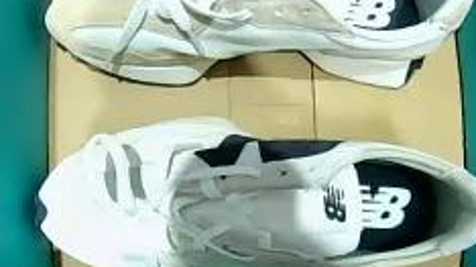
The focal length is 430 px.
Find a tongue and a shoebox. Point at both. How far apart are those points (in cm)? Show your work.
Tongue: at (308, 219), depth ~ 23.5 cm
Shoebox: at (23, 111), depth ~ 27.5 cm
Offset in the image plane ~ 19.3 cm
Depth offset = 27.5 - 23.5 = 4.0 cm
Distance = sqrt(offset in the image plane**2 + depth offset**2) = sqrt(19.3**2 + 4.0**2) = 19.7 cm
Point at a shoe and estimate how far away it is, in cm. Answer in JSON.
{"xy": [145, 9], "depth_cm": 24.6}
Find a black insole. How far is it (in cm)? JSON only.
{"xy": [399, 192], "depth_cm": 28.2}
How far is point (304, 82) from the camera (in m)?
0.328
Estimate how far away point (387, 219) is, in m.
0.281
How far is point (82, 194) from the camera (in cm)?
26.5
